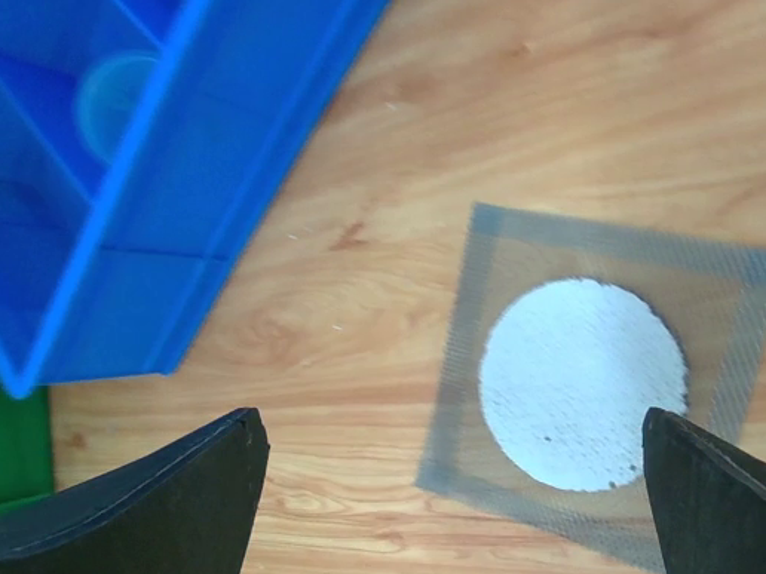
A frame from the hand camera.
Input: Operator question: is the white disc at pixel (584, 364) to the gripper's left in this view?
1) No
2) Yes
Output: 1
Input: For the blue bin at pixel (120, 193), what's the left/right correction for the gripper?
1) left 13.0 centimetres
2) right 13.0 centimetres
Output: 1
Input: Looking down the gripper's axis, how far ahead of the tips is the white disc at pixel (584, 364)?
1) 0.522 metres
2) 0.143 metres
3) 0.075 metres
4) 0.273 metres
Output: 3
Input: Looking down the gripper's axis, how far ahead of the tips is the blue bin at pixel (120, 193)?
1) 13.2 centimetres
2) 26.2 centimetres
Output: 1
